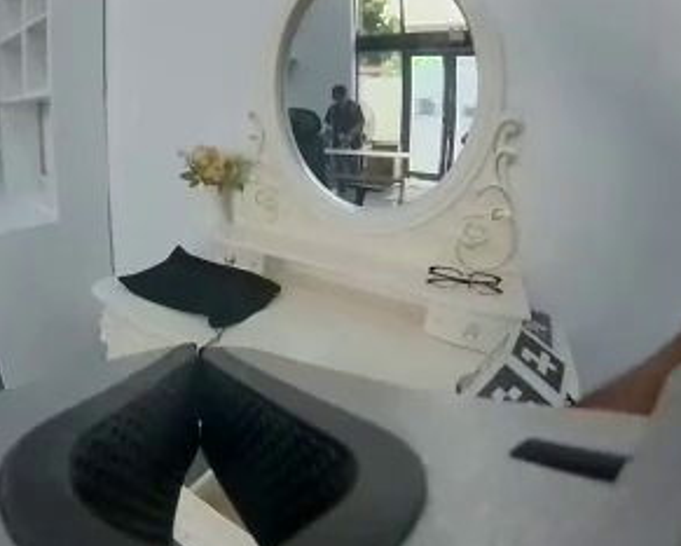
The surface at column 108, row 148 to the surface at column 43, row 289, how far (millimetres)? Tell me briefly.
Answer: From the surface at column 108, row 148 to the surface at column 43, row 289 it is 638mm.
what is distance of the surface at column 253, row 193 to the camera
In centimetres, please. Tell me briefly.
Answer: In camera coordinates, the surface at column 253, row 193 has a depth of 91.6cm.
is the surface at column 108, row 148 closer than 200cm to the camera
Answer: Yes.
